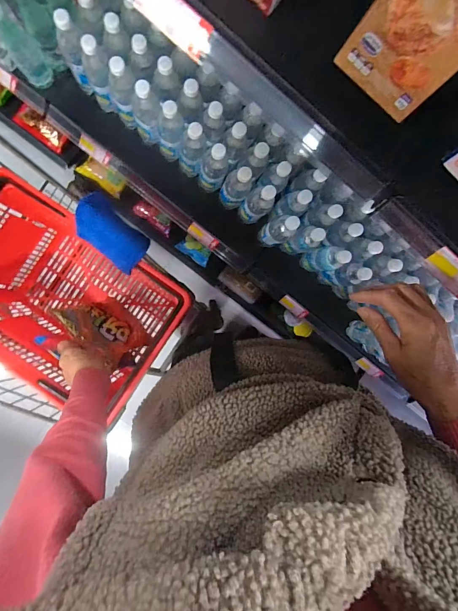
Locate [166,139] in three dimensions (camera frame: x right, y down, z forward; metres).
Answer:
(-0.150, -0.397, 0.793)

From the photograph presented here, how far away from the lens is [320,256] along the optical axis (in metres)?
0.857

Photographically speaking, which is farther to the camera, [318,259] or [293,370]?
[318,259]

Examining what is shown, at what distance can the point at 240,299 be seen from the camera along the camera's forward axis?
125.9 centimetres

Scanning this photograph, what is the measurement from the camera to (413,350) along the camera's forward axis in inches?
13.05

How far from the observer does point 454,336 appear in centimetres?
87.6

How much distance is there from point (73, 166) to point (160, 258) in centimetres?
42.5

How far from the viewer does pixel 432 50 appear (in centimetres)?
32.5

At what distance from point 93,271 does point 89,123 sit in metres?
0.410

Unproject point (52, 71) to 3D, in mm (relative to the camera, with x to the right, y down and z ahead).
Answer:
(-435, -579, 817)

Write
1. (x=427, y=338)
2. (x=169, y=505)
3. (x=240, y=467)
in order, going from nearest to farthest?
(x=169, y=505), (x=240, y=467), (x=427, y=338)

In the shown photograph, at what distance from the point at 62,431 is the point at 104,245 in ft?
1.122

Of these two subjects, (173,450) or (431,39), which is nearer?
(173,450)

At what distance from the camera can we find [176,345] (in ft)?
3.807

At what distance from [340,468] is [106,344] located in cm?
55.0

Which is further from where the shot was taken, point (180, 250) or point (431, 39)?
point (180, 250)

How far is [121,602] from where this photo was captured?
0.120m

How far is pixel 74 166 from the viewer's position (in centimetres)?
113.2

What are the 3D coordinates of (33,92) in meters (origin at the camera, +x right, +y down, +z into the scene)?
(-0.500, -0.545, 0.845)

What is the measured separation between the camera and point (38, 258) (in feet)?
2.826

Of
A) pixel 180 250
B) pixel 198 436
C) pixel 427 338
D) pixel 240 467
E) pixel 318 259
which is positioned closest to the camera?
pixel 240 467

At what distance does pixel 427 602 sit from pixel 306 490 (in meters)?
0.092

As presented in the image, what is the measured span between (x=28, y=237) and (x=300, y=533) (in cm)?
85.8
